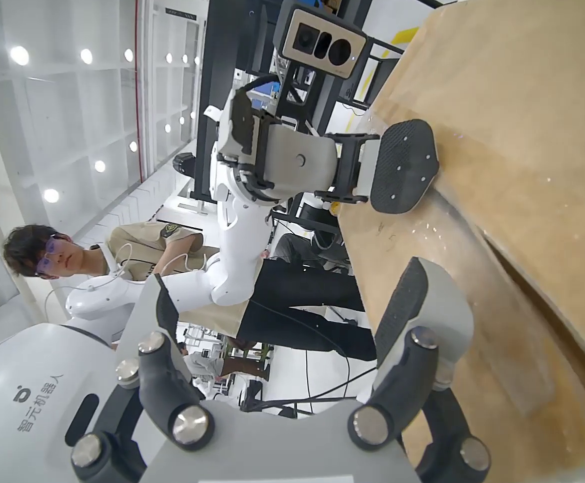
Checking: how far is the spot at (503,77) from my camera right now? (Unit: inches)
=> Approximately 4.8in.
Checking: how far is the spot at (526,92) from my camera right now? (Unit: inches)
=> Approximately 4.2in.
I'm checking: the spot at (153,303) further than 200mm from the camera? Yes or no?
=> No.
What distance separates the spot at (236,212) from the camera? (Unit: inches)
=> Approximately 12.9in.
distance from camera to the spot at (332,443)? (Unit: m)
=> Approximately 0.052m.
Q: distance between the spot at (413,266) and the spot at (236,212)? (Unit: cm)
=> Approximately 26.8cm.
